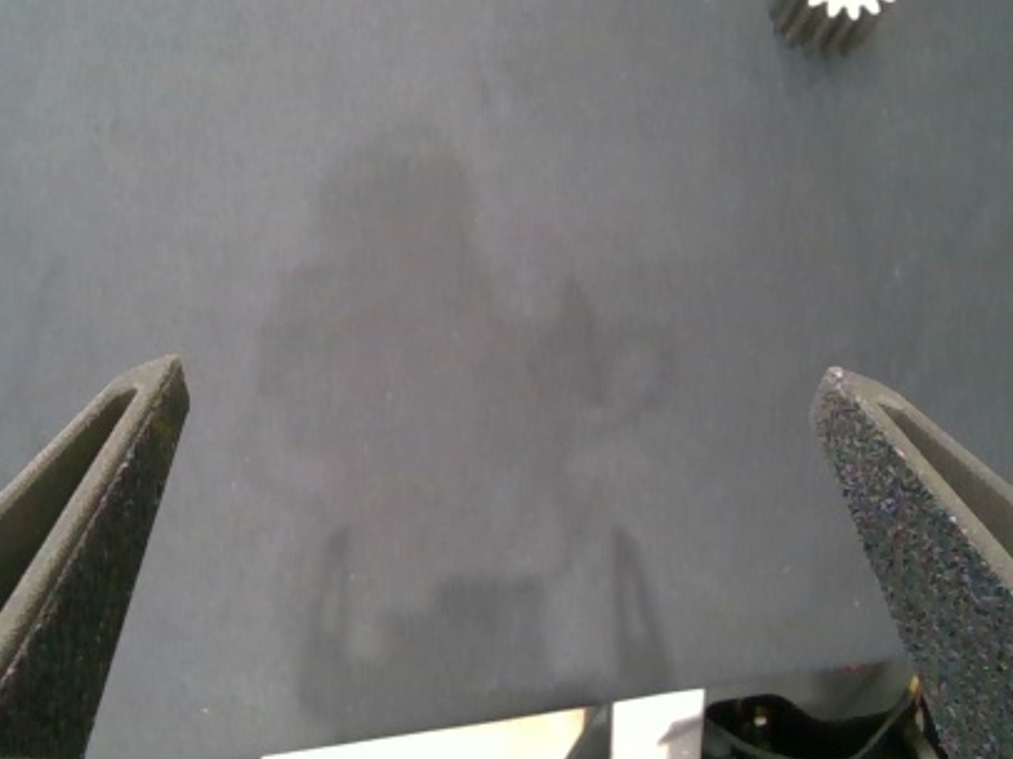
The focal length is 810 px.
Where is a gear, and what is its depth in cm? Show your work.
Location: (829, 11)
Edge pixels: (769, 7), (882, 7)
Size in pixels = 882 − 769 = 113 px
Physical size ≈ 4.2 cm
Distance from the camera = focal length × physical size ÷ size in pixels = 810 × 4.2 ÷ 113 = 30.1 cm
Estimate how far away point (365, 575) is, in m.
0.309
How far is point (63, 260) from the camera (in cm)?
33.4
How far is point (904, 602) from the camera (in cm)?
10.1
